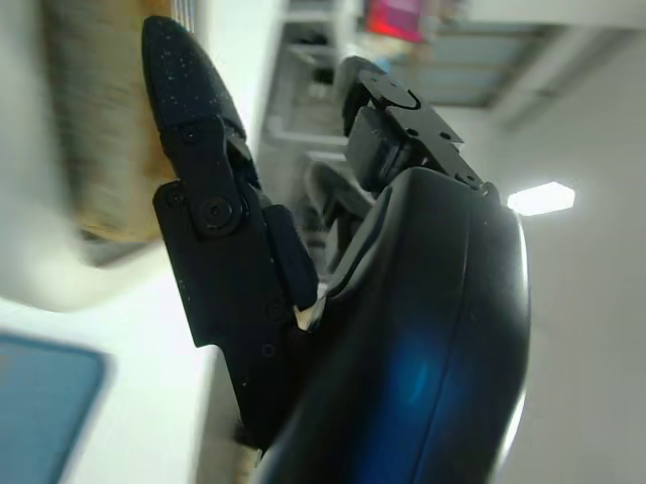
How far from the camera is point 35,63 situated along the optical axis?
0.095 m

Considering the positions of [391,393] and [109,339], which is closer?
[391,393]

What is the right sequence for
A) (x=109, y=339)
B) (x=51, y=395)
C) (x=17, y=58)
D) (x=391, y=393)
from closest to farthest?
(x=391, y=393) < (x=17, y=58) < (x=51, y=395) < (x=109, y=339)

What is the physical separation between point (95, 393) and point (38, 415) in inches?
2.45

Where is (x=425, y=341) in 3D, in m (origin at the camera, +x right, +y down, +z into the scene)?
(0.020, 0.019, 0.055)

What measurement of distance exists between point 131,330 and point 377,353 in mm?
399

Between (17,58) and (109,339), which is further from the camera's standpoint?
(109,339)

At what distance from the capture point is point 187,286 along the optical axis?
0.071 meters

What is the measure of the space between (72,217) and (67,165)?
0.76 inches

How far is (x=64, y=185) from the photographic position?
0.359ft

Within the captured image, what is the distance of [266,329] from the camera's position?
0.069 metres

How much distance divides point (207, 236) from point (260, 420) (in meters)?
0.043

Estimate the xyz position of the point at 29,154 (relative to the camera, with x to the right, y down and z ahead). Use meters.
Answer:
(-0.096, -0.028, 0.101)

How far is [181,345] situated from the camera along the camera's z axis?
0.475m

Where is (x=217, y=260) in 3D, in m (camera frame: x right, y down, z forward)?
(-0.023, 0.005, 0.072)

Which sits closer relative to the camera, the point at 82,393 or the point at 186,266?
the point at 186,266

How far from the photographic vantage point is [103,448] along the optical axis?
34.4 centimetres

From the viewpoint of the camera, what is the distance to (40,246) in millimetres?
110

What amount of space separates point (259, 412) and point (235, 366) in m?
0.011

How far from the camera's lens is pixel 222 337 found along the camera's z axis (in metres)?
0.069

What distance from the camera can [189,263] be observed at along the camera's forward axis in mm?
72

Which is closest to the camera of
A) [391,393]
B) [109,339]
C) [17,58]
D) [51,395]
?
[391,393]

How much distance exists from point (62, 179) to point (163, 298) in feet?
1.130
